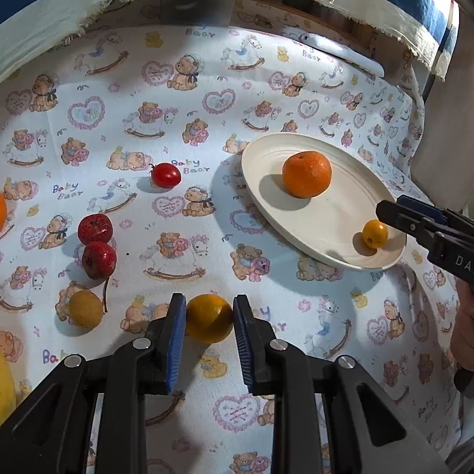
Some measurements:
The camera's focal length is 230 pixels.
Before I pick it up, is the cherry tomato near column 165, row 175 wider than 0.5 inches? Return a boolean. True
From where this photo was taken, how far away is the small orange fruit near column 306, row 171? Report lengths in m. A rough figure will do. 0.18
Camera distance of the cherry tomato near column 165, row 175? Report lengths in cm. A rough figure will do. 20
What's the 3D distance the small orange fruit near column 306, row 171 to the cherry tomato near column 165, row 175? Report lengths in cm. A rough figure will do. 13
